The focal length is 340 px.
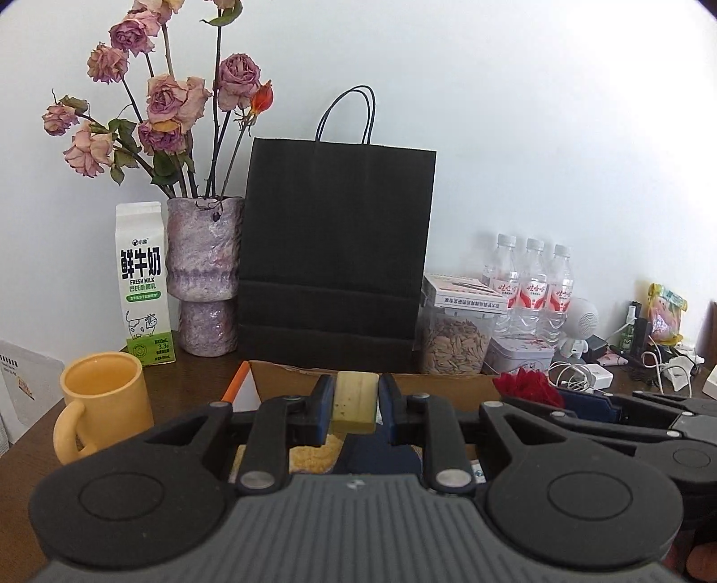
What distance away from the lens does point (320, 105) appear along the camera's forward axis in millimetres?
485

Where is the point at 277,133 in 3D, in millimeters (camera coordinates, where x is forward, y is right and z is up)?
(494, -131, 273)

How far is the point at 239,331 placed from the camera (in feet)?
1.542

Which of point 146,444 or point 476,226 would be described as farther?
point 476,226

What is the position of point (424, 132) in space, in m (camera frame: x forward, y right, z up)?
(0.505, 0.113, 0.280)

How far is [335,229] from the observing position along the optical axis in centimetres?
43.9

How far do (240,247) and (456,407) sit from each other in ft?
1.145

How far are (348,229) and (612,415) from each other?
1.213ft

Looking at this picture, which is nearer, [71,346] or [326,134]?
[326,134]

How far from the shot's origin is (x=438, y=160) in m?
0.518

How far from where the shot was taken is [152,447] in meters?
0.062

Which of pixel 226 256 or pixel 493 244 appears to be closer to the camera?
pixel 226 256

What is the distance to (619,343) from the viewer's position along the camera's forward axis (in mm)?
598

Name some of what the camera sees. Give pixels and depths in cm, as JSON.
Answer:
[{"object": "small yellowish block", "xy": [355, 402], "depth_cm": 13.1}, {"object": "yellow mug", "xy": [105, 404], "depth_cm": 22.7}, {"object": "milk carton", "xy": [144, 283], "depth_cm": 39.1}, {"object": "black paper bag", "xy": [339, 242], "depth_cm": 44.2}]

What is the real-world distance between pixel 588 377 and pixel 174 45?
3.221 ft

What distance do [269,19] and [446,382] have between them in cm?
66.1

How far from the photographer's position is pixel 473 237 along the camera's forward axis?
55.4 cm

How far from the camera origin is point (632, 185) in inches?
20.80
